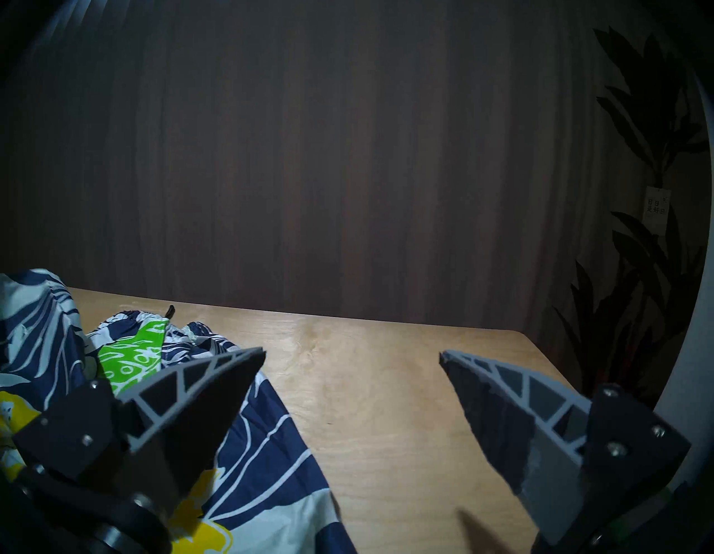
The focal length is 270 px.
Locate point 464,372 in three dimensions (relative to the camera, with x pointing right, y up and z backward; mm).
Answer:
(40, -35, -95)

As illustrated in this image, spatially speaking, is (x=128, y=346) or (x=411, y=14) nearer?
(x=128, y=346)

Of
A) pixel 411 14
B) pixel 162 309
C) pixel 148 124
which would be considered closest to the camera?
pixel 162 309

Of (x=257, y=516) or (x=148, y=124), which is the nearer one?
(x=257, y=516)

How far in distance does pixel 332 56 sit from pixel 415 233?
0.64m

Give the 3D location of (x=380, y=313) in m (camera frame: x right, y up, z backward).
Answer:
(0.104, -0.149, -1.025)

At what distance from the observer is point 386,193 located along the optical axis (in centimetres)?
89.9

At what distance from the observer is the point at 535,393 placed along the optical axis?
2.88 inches

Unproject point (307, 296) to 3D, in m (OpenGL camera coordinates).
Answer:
(-0.176, -0.086, -1.045)

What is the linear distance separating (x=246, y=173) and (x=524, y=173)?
3.112ft

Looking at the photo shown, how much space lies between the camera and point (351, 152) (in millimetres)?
878

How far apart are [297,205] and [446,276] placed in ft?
1.92

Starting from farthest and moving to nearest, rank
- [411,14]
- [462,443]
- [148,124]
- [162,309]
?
[148,124]
[411,14]
[162,309]
[462,443]

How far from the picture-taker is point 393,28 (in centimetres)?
75.2

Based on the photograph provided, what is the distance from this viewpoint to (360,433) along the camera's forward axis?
0.767 feet

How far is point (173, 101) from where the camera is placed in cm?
88.2

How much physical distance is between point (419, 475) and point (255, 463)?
12.5 cm

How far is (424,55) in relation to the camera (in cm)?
76.5

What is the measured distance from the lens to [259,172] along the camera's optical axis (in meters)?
0.93

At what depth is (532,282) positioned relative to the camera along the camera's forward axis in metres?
0.92

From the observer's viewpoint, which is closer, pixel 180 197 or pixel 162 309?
pixel 162 309

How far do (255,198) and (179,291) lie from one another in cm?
53.3

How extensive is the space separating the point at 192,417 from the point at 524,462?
0.291ft
